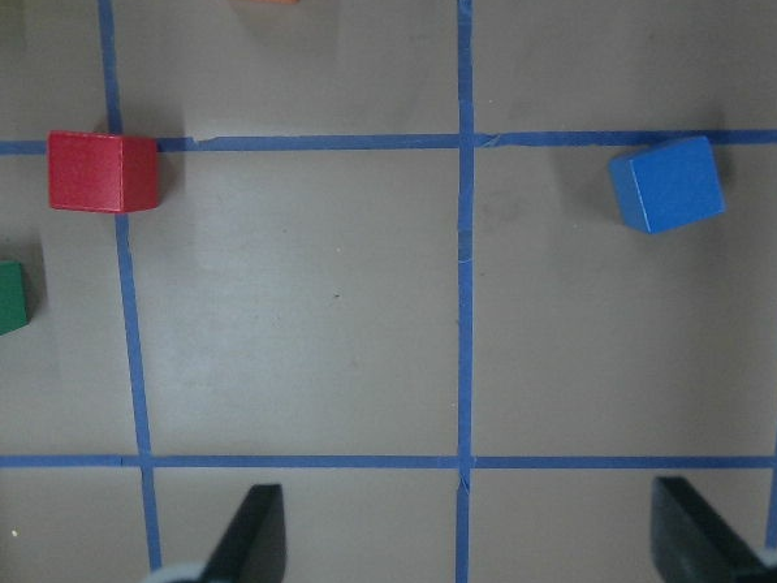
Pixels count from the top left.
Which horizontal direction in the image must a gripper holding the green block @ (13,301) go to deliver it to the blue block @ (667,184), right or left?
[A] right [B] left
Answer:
A
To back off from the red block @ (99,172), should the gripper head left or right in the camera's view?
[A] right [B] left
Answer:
A
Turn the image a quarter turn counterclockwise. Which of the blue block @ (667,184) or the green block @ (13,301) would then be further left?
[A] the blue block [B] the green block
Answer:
A
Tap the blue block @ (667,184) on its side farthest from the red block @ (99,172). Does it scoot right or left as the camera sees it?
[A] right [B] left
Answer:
B
